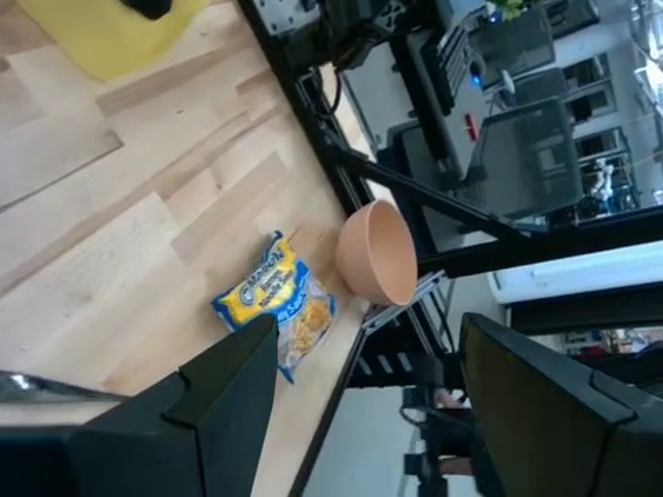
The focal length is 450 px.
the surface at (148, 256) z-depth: 37.5 centimeters
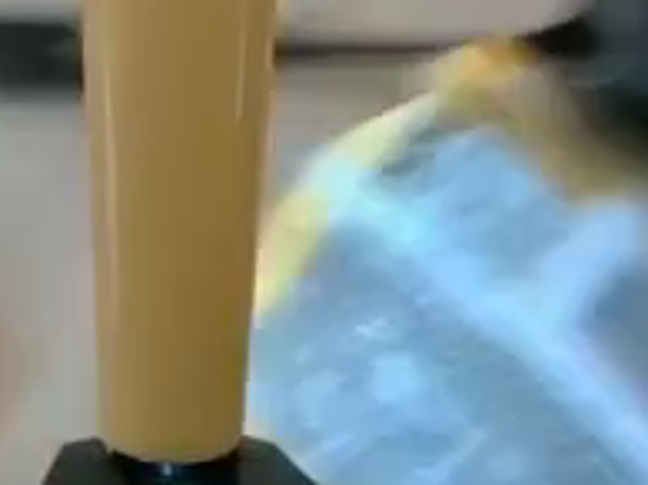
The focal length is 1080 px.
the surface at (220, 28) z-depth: 8.7 centimeters
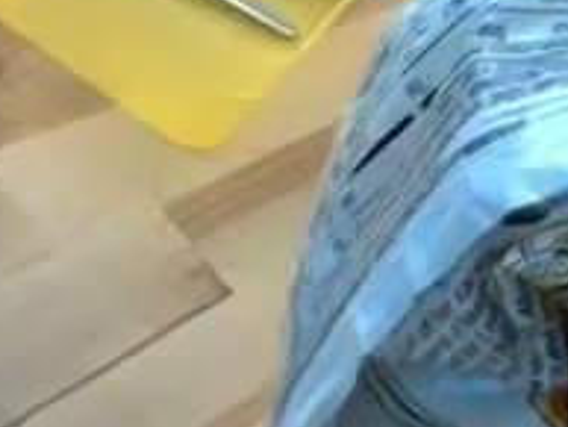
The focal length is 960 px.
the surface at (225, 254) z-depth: 38.6 centimeters
